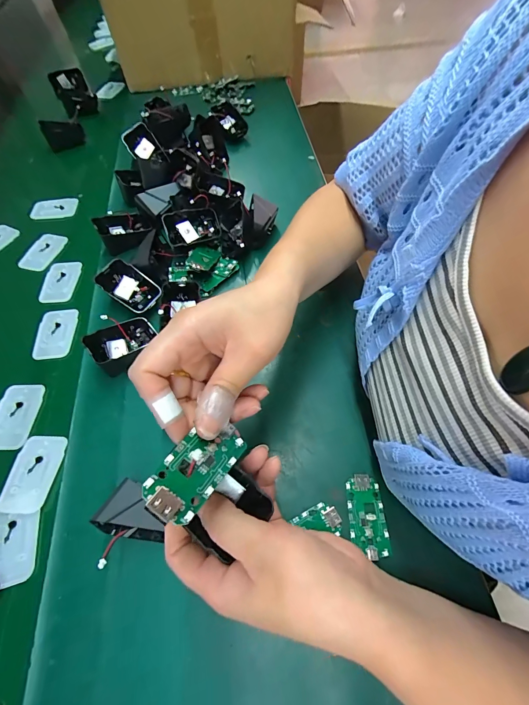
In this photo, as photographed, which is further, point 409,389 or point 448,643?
point 409,389

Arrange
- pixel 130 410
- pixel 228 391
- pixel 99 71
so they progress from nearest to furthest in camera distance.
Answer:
pixel 228 391
pixel 130 410
pixel 99 71

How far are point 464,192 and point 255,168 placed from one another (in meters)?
0.457

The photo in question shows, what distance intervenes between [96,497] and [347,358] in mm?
282

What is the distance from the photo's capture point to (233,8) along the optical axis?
609mm

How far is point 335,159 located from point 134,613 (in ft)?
3.987

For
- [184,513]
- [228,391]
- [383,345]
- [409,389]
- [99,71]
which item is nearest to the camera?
[184,513]

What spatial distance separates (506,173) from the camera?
161mm

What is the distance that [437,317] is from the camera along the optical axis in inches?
7.93

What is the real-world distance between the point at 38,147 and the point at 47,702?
0.763 metres

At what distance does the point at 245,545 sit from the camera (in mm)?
158

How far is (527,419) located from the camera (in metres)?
0.150

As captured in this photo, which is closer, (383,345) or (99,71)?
(383,345)

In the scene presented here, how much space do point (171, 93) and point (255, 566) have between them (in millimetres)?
839

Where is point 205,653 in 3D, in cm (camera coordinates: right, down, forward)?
(-4.4, 22.7, 23.5)

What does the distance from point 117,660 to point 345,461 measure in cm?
23.1

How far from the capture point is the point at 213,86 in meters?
0.665

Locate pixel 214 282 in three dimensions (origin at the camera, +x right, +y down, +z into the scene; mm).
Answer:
(-63, -89, 396)

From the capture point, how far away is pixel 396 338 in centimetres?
23.2

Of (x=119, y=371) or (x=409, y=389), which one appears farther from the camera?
(x=119, y=371)

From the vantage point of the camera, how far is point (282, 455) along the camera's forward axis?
29.4 cm

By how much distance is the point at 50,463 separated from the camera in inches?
11.92

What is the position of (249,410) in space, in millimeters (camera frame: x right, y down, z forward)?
(-10, 37, 198)
